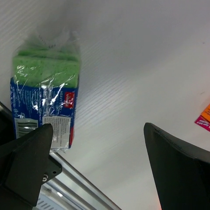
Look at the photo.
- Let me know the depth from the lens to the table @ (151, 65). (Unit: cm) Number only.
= 26.4
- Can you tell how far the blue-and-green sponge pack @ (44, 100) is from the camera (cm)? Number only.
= 19.2
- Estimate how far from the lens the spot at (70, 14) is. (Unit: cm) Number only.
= 21.5
